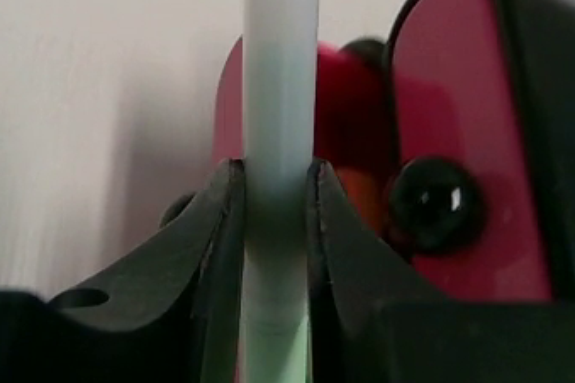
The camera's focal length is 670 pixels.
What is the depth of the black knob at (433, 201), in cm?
19.5
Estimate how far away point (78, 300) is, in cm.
7.3
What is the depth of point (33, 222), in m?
0.281
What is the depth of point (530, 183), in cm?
18.7
